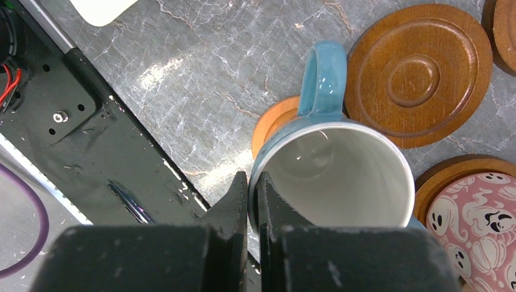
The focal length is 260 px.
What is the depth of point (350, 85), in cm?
20.7
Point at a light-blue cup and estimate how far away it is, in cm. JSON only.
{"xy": [336, 165], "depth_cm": 18.7}
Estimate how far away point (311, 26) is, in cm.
20.4
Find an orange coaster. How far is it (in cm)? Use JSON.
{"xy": [280, 114], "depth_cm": 22.2}
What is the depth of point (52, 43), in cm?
21.7
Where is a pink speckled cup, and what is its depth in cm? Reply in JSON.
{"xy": [470, 217], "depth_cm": 19.2}
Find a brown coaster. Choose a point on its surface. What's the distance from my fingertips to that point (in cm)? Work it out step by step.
Where the fingertips would meet: pixel (254, 177), depth ~ 14.9 cm
Brown coaster: pixel (420, 67), depth ~ 20.3 cm
Forward = object depth - fingertip depth = 20.3 - 14.9 = 5.4 cm
Right of the fingertips ~ 12.8 cm
Down from the fingertips ~ -7.9 cm
Straight-line distance = sqrt(forward**2 + right**2 + down**2) = sqrt(5.4**2 + 12.8**2 + (-7.9)**2) = 16.0 cm
